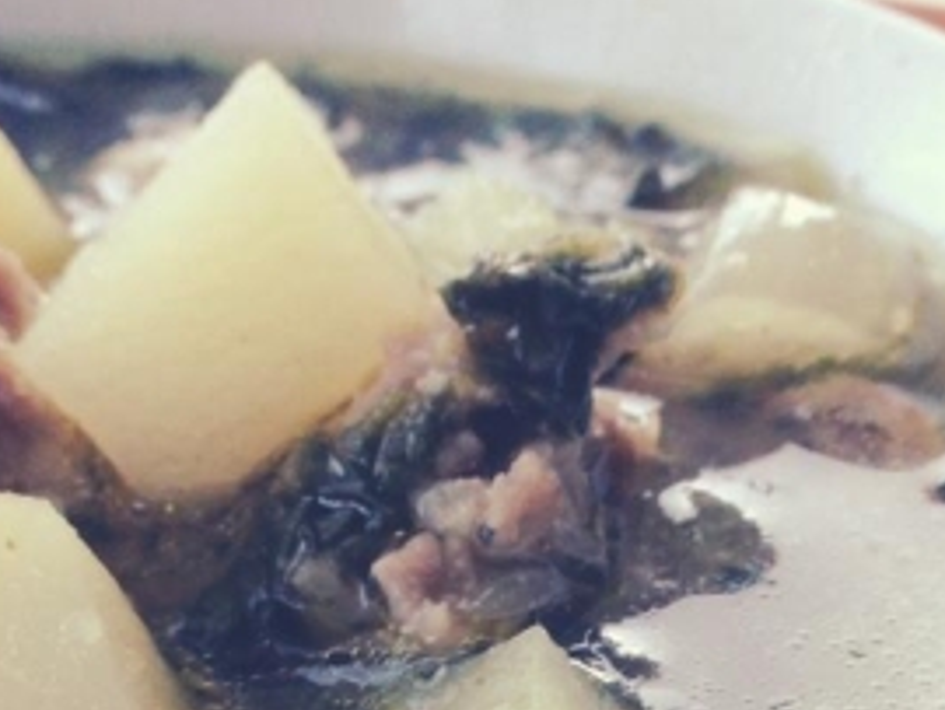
Question: depth of the chunk of meat at (498, 550)
(Unit: cm) Number only.
Answer: 25.1

Question: How far into the scene is the point at (911, 627), counting from the camera, in cm? Number only.
Answer: 25.3

Question: Say whether the point at (302, 253) is located less than 10 centimeters from the camera that shot this.
Answer: nope

Question: what depth is the point at (687, 375) at
(Unit: cm) Number only.
Answer: 28.0

Question: What is the distance between the camera and the point at (733, 29), in cm? Number only.
Answer: 32.0

Question: Measure how far the point at (733, 29) and the chunk of meat at (498, 550) are from each other. (Unit: cm) Number only.
Answer: 8.8

